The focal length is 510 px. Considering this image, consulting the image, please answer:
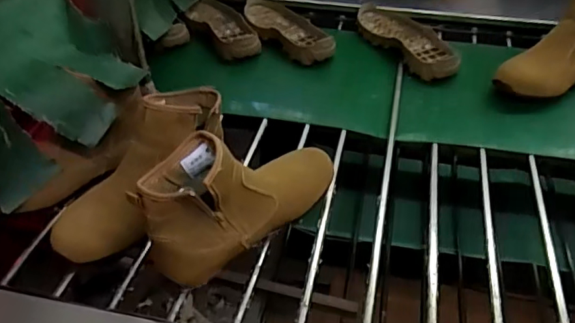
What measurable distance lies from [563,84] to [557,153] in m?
0.145

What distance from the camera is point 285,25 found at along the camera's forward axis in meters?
1.052

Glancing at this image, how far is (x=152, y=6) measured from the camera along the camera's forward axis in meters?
0.990

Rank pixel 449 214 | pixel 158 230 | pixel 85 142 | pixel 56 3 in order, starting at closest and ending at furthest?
pixel 158 230 < pixel 56 3 < pixel 85 142 < pixel 449 214

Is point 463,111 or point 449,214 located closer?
point 463,111

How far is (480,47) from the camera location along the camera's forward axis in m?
0.992

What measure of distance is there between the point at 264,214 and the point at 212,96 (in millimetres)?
175

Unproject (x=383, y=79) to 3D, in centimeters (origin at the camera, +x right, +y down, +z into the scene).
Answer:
(17.4, -14.9, 93.8)

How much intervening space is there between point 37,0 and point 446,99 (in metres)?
0.692

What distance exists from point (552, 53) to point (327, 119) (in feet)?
1.289

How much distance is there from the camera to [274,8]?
1.108 meters

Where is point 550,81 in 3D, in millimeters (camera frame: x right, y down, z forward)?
(427, -130, 841)

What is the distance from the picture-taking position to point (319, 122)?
0.834 m

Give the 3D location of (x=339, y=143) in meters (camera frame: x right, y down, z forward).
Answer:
(0.082, -0.028, 0.800)

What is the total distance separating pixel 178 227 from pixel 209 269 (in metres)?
0.070

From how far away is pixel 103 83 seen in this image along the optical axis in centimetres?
93.4

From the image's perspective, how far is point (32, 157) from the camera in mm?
842

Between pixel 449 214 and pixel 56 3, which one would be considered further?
pixel 449 214

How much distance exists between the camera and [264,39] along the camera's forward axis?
39.75 inches

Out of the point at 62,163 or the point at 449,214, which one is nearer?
the point at 62,163

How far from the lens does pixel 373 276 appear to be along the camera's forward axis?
0.604 m

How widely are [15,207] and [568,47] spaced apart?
0.948m

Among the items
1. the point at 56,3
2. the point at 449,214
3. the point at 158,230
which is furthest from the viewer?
the point at 449,214
